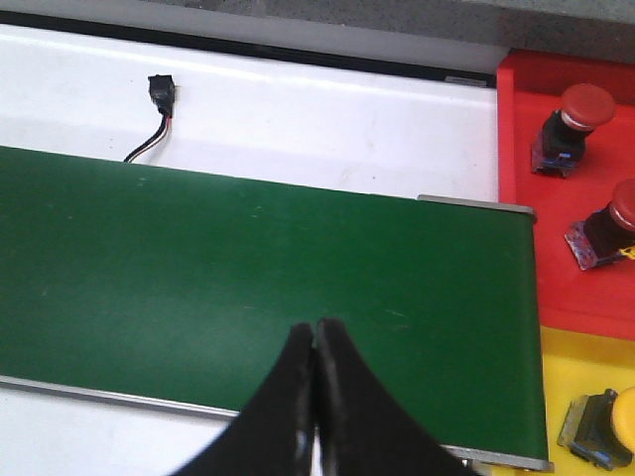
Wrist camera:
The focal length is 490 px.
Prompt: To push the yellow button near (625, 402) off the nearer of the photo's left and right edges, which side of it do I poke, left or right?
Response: left

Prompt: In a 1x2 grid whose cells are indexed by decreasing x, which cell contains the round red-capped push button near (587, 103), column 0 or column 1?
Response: column 0

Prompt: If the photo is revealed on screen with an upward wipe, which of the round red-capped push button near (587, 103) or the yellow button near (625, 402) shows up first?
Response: the yellow button

